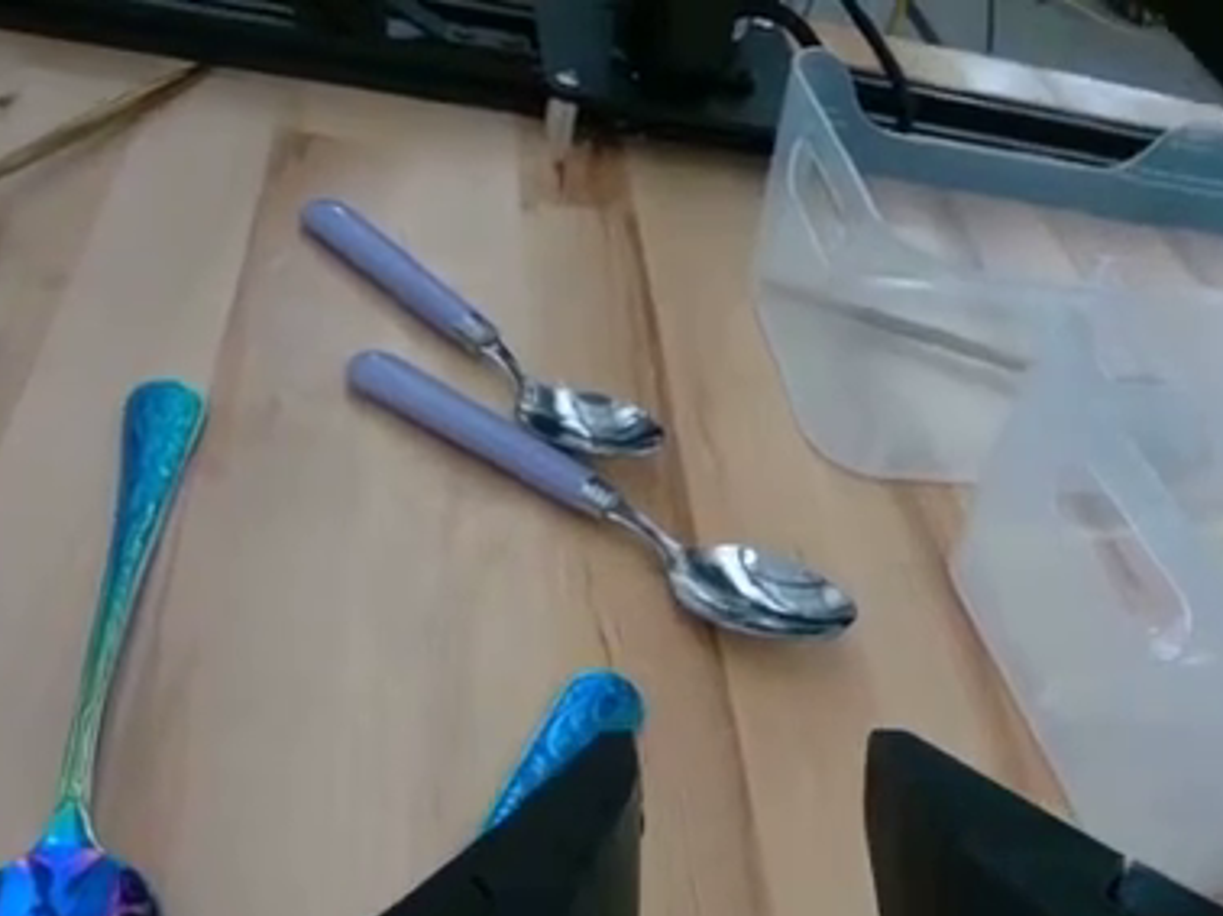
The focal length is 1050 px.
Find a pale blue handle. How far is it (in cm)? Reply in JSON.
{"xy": [334, 224], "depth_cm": 34.5}
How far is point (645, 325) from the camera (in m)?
0.367
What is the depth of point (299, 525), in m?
0.272
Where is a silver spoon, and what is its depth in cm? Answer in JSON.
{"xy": [745, 587], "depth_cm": 27.7}
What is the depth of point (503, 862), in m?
0.073
